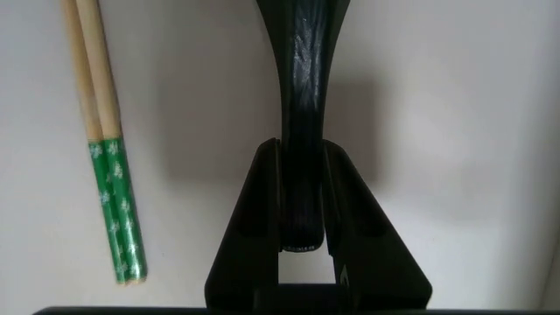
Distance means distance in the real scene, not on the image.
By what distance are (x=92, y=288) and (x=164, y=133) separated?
11.7cm

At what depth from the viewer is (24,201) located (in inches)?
6.54

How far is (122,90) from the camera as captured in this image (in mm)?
151

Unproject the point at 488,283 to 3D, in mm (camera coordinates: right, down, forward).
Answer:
(124, 76, 166)

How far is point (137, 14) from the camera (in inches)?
5.64

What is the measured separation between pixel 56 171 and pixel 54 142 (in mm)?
18

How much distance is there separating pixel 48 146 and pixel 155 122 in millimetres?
63

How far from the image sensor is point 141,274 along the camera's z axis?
170mm

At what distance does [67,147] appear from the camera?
0.160 m

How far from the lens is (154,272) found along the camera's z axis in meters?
0.181

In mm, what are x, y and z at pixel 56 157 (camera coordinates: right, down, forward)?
(-127, 1, 160)

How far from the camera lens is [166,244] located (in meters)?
0.176

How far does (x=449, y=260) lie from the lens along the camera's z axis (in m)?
0.162

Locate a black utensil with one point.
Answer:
[301,79]

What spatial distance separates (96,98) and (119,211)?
6.3cm
